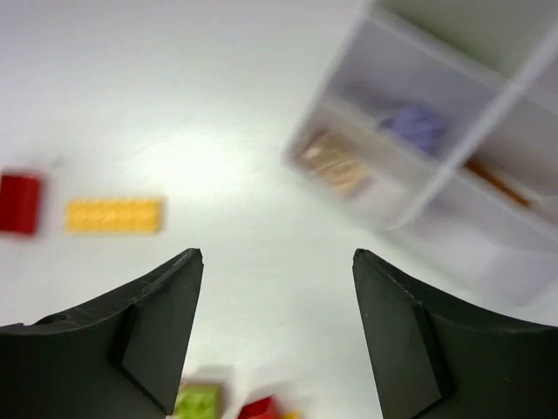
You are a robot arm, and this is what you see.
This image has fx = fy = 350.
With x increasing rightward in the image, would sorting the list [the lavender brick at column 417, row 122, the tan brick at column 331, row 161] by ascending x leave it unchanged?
No.

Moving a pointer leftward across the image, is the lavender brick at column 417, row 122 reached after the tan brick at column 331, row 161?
No.

